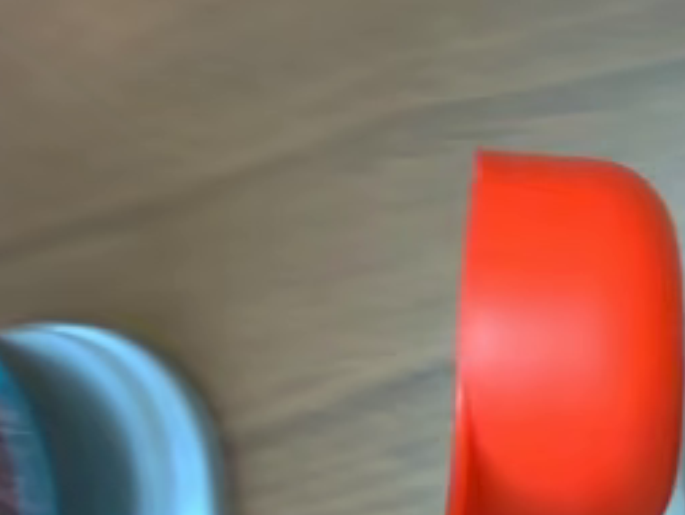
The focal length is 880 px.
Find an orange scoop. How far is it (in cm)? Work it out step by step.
Pixel: (570, 287)
Opposite edges: (457, 403), (681, 420)
Apparent span = sqrt((681 - 457)^2 + (420 - 403)^2) = 225 px
True span ≈ 2.9 cm
Distance from the camera = focal length * true span / apparent span = 880 * 2.9 / 225 = 11.3 cm
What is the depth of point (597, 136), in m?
0.331
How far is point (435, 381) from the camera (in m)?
0.340
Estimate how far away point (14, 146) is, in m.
0.426
